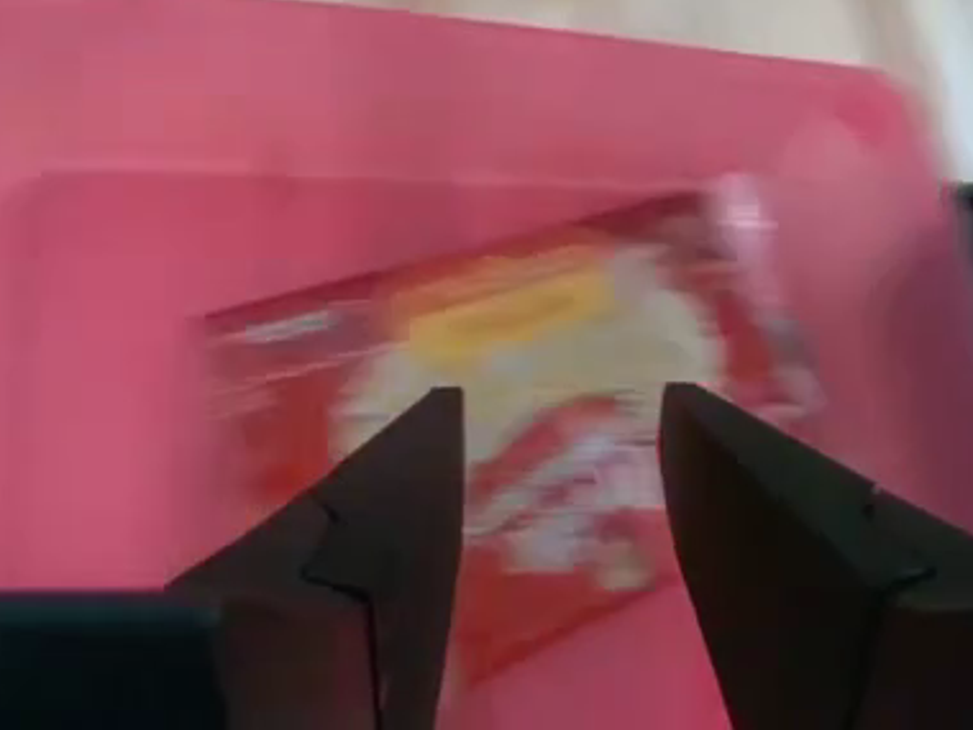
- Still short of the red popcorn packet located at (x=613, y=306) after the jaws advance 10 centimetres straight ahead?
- yes
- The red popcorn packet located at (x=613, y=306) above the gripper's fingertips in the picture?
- Yes.
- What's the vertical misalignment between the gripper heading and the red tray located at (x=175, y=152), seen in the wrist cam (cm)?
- It's 1.1 centimetres up.
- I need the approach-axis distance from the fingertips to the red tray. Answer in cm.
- 12.1 centimetres more.
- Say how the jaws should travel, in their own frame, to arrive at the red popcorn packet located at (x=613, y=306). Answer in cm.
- The gripper should go 2.3 centimetres to the right, 3.4 centimetres down and 12.6 centimetres forward.
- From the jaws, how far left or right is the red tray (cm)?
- For the red tray: 9.6 centimetres to the left.
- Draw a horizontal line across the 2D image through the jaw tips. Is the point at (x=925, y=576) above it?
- No.
